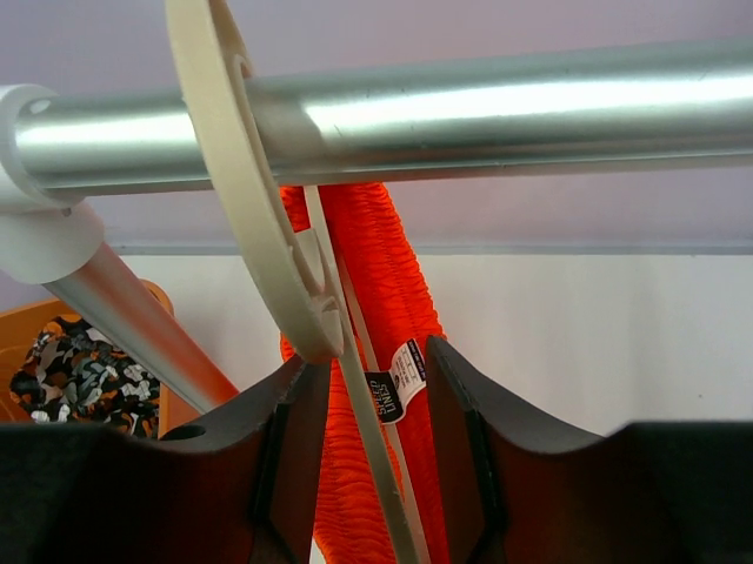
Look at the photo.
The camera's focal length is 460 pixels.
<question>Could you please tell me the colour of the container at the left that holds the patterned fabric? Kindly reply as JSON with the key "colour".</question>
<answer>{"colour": "orange"}</answer>
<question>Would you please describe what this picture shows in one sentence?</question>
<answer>A gripper reaches towards a bright orange-red gathered garment on a pale hanger hooked over a metal rail, with a container of patterned fabric at the left.</answer>
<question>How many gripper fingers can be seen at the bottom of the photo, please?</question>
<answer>Two gripper fingers</answer>
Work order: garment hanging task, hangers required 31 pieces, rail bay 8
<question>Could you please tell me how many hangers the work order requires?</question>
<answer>31 pieces</answer>
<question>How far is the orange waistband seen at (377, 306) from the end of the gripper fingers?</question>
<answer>2.5in</answer>
